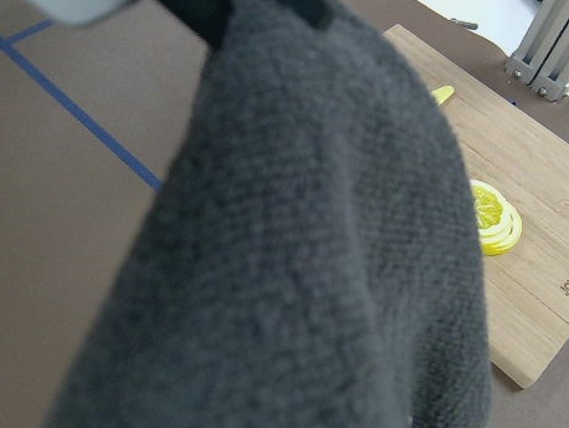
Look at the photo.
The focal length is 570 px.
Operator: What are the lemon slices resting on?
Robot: The lemon slices are resting on a cutting board.
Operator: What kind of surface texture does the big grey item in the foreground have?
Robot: It has a soft, fuzzy texture with fine woven or knitted ridges.
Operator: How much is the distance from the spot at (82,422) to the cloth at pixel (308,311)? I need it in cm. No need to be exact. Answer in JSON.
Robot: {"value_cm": 4}
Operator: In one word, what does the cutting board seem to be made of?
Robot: Wood
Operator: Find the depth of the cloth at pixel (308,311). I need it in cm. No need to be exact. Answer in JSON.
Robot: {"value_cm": 10}
